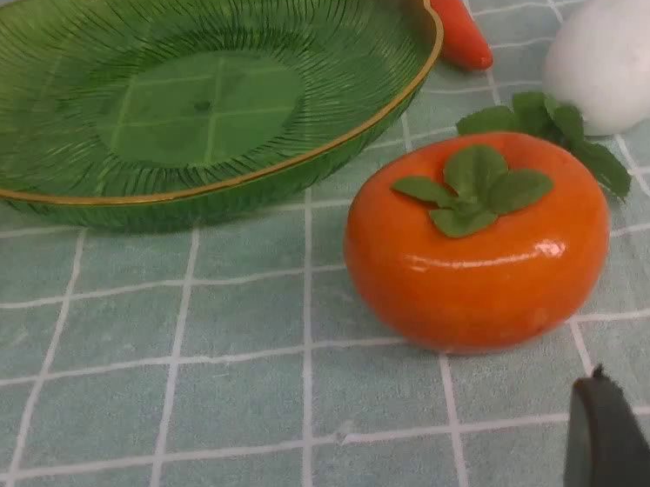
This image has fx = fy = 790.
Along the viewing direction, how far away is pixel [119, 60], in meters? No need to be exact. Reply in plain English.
The range from the camera to pixel [119, 60] is 0.46 meters.
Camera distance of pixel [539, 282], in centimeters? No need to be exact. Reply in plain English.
The z-distance from the camera to pixel [539, 282] is 23 centimeters.
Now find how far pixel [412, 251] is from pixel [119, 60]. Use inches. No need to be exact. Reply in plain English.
The distance from pixel [119, 60] to pixel [412, 251] is 11 inches.
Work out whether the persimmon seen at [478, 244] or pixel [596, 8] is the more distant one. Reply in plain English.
Of the two, the persimmon seen at [478, 244] and pixel [596, 8], the farther is pixel [596, 8].
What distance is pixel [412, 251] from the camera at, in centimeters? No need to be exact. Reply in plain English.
The camera sees pixel [412, 251] at a depth of 24 centimeters.
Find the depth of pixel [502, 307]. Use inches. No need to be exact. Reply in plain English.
The camera sees pixel [502, 307] at a depth of 9 inches.
